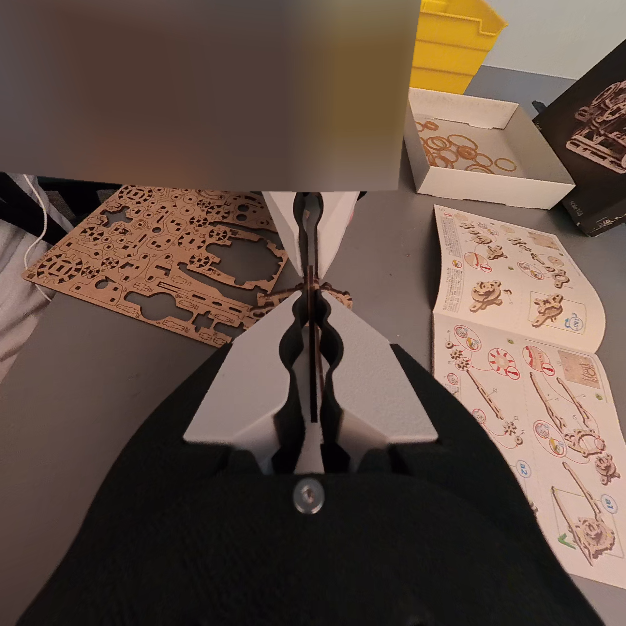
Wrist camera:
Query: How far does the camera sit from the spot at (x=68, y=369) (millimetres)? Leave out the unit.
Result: 175
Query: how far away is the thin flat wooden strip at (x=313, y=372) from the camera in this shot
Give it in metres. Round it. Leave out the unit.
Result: 0.14
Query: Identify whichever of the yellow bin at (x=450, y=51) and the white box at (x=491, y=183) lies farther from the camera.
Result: yellow bin
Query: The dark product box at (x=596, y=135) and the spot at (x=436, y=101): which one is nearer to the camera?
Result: dark product box at (x=596, y=135)
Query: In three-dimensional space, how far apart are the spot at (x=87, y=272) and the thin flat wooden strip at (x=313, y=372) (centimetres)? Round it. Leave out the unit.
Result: 20
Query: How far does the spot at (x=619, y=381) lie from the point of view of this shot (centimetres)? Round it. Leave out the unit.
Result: 21
